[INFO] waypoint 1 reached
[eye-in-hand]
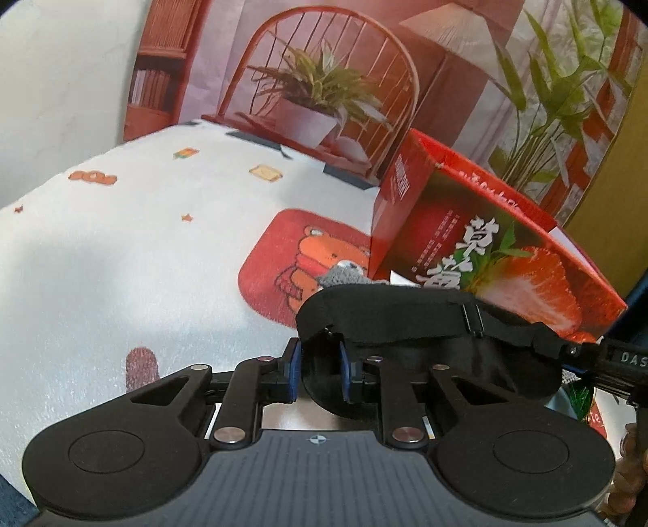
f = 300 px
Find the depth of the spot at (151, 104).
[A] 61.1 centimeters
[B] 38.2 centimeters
A
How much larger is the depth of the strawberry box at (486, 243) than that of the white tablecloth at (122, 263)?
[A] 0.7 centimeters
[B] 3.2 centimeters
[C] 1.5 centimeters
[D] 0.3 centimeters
B
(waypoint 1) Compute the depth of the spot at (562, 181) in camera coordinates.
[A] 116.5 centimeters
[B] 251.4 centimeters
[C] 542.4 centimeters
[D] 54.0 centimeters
D
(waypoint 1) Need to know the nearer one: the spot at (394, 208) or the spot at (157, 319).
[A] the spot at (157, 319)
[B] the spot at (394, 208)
A
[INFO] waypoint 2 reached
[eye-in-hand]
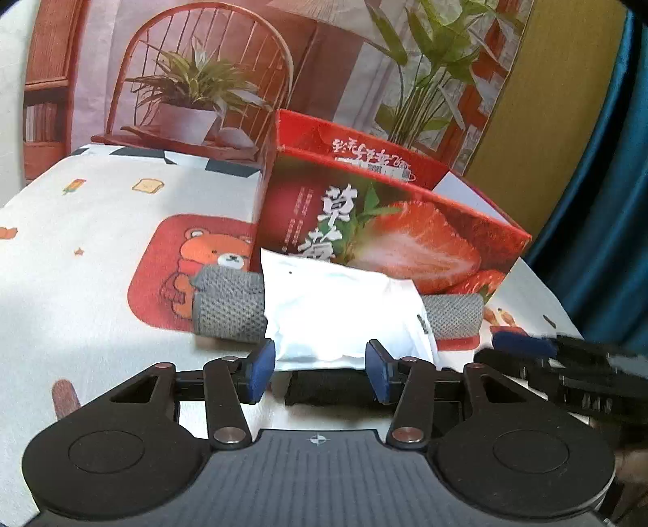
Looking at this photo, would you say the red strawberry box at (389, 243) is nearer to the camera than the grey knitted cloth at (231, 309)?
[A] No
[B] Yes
A
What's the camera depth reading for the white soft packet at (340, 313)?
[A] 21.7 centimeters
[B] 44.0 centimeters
A
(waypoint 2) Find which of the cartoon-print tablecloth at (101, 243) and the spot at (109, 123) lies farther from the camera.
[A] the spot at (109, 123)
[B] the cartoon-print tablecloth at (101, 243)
A
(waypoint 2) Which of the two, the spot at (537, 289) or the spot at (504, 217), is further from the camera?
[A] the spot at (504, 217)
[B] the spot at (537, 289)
B
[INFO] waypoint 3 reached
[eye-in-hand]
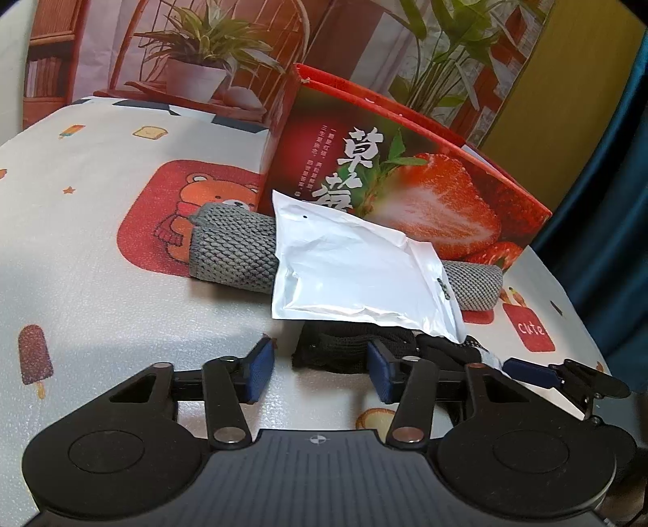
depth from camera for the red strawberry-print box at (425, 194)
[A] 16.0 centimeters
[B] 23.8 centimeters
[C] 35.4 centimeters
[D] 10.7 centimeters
B
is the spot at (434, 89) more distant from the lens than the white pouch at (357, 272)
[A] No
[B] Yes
B
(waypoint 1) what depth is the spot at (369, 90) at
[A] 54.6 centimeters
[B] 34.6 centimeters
A
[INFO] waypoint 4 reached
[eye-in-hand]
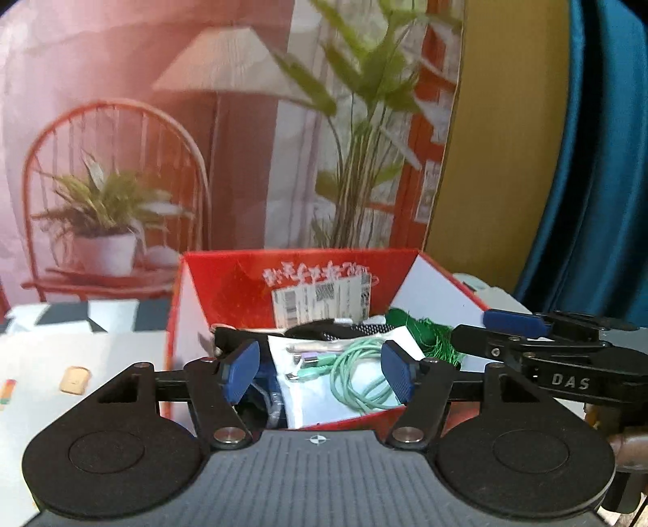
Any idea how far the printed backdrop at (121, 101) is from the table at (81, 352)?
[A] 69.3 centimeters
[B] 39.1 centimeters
B
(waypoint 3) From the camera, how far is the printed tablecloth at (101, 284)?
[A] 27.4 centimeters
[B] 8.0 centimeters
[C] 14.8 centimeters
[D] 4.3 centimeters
C
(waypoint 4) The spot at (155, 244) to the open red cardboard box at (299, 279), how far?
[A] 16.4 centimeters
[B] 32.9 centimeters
B
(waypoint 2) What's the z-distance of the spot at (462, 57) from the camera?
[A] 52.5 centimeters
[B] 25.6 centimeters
A
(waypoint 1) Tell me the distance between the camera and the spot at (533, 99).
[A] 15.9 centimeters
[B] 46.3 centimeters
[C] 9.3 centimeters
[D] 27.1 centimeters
B
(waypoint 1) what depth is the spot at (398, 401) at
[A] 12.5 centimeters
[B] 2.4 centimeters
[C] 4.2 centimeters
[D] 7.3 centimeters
D
